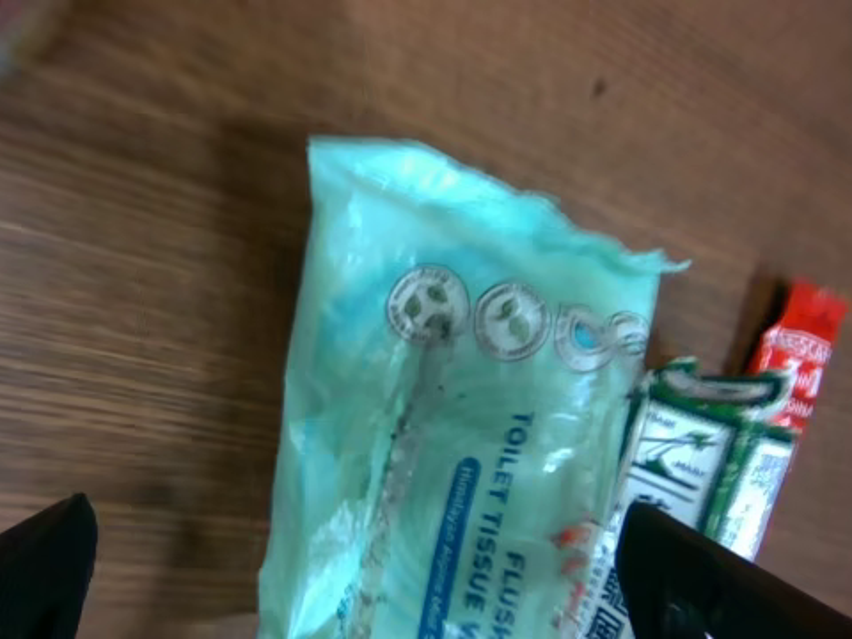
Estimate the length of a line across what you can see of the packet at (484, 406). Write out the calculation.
True size: about 6.8 cm
Edges: (285, 384), (624, 423)
Apparent size = sqrt((624 - 285)^2 + (423 - 384)^2) = 341 px
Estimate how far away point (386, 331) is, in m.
0.101
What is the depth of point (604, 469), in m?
0.116
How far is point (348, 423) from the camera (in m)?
0.102
